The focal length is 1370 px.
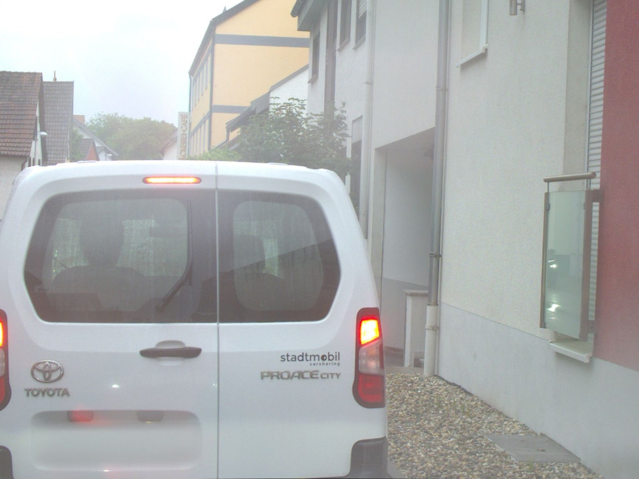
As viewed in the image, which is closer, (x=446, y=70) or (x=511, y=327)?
(x=511, y=327)

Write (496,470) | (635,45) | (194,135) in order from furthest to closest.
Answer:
(194,135) → (496,470) → (635,45)

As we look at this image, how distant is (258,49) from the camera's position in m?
54.2

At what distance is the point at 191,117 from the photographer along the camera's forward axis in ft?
240

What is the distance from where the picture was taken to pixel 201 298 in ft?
18.2

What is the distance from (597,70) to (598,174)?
0.71 m

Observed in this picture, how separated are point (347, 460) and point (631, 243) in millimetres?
3181

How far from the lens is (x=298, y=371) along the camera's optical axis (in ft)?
18.0

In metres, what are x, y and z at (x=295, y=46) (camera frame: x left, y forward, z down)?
(0.96, 54.23, -7.62)

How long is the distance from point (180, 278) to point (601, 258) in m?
3.96

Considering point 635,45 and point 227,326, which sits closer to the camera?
point 227,326

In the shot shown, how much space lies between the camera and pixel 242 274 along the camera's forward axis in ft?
18.3

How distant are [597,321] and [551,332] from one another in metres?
0.69

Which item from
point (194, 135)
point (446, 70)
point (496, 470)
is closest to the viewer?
point (496, 470)

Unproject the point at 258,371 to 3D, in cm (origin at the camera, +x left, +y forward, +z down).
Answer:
(25, 547, 52)

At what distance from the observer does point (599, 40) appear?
9395 millimetres

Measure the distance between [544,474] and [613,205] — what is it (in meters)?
1.72

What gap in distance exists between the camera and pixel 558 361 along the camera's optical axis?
31.6 ft

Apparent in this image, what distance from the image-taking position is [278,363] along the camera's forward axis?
551 centimetres

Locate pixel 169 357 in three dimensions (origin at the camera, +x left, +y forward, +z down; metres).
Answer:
(0.60, 5.44, 0.47)

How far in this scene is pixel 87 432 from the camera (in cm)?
542

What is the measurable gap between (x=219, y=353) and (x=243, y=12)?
49.7m
